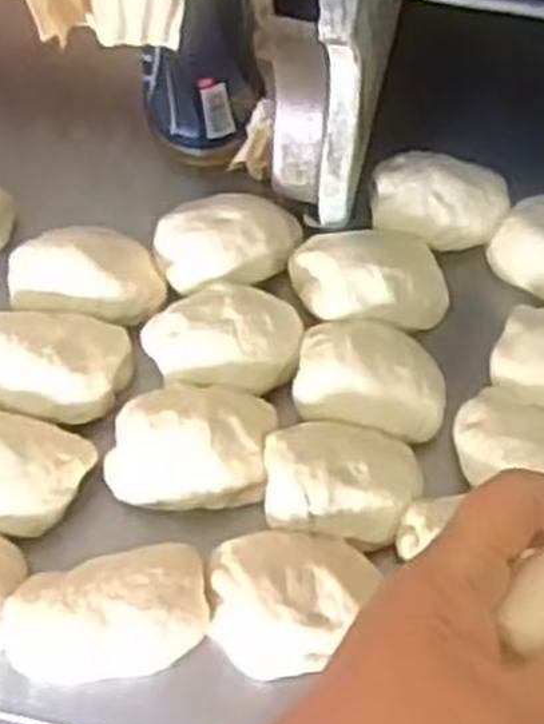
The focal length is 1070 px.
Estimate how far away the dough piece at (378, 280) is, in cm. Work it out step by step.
Opposite edges: (287, 267), (448, 289)
Physical span ≈ 8.6 cm
Apparent span = sqrt((448 - 287)^2 + (289 - 267)^2) = 162 px
Distance = focal length * physical span / apparent span = 1070 * 8.6 / 162 = 56.8 cm
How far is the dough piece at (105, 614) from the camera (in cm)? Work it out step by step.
Opposite edges: (1, 638), (209, 603)
Physical span ≈ 9.3 cm
Apparent span = sqrt((209 - 1)^2 + (638 - 603)^2) = 211 px
Distance = focal length * physical span / apparent span = 1070 * 9.3 / 211 = 47.2 cm
